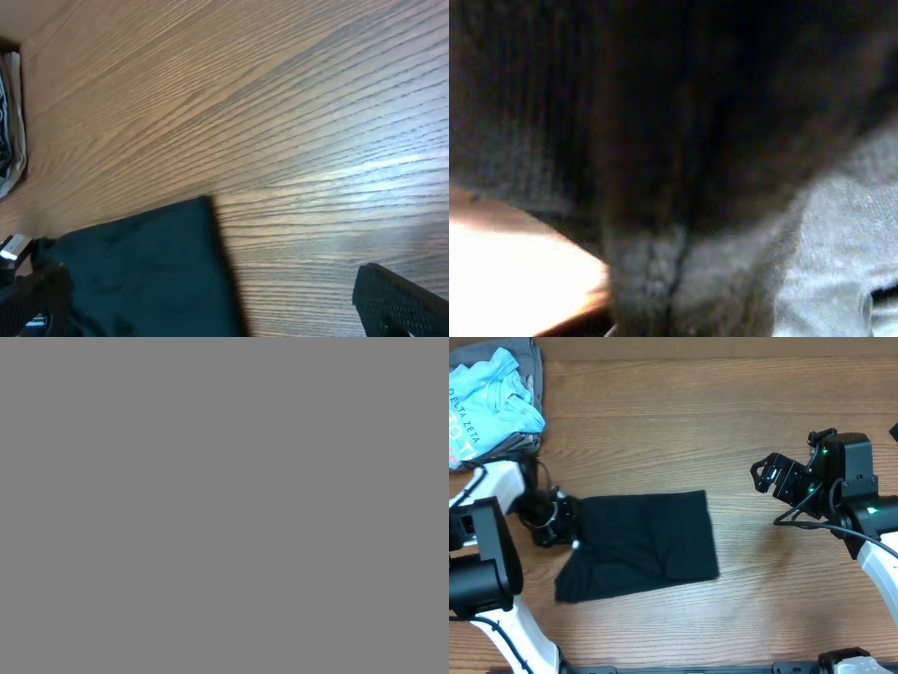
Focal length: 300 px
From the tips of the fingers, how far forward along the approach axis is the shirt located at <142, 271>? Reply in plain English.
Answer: Roughly 197 millimetres.
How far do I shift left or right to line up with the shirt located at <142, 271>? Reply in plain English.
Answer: Best guess: 85 millimetres to the left.
